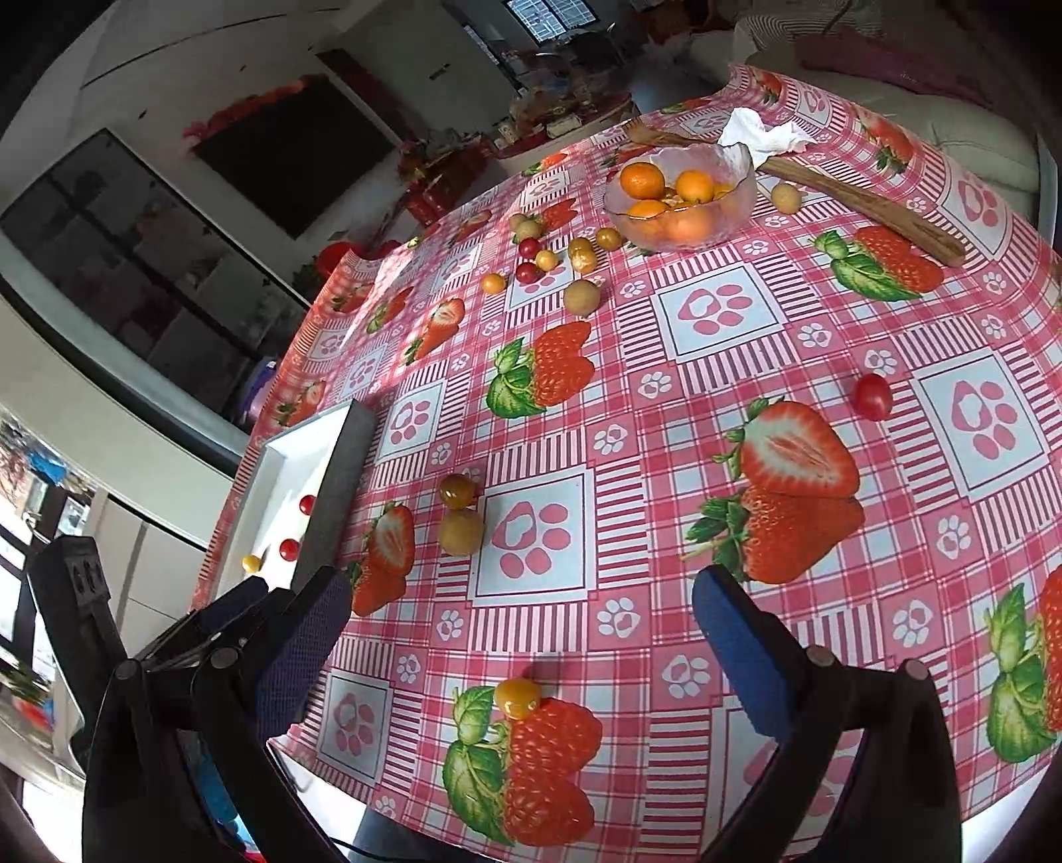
[request] 4 cm wide hole, the brown fruit @ x=462, y=526 pass or not
Write 1 for yes and 0 for no.
[reply] 1
[request] Looking at this photo, is the brown fruit @ x=462, y=526 or the white tray farther from where the picture was taken?
[reply] white tray
[request] Could you tell me how far apart the red cherry tomato @ x=529, y=274 and the white tray @ x=278, y=480 really are, in centimeters? Number only.
[reply] 38.0
